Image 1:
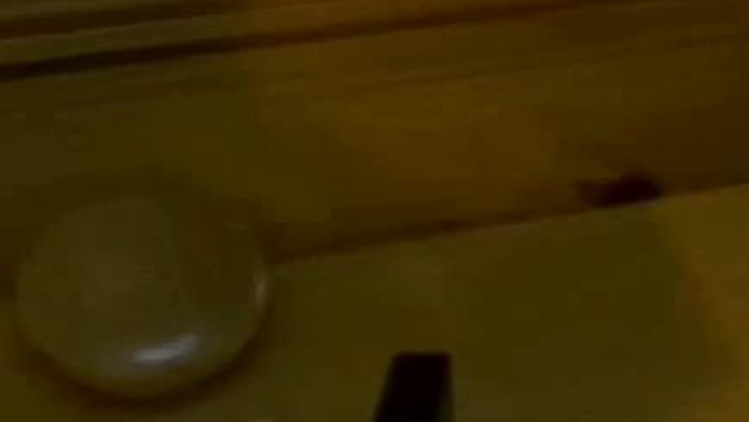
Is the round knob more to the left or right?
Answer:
Left.
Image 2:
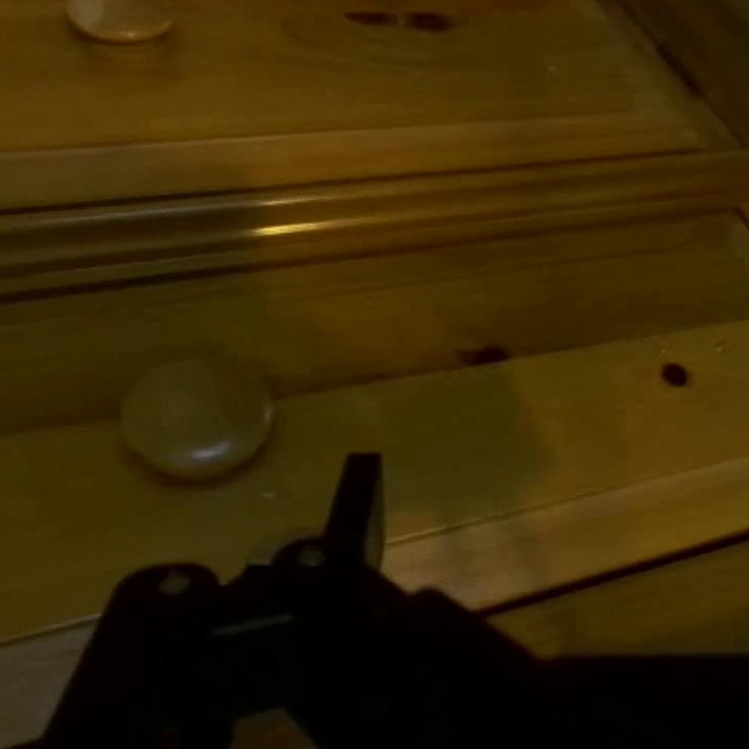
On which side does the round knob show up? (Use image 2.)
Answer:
Left.
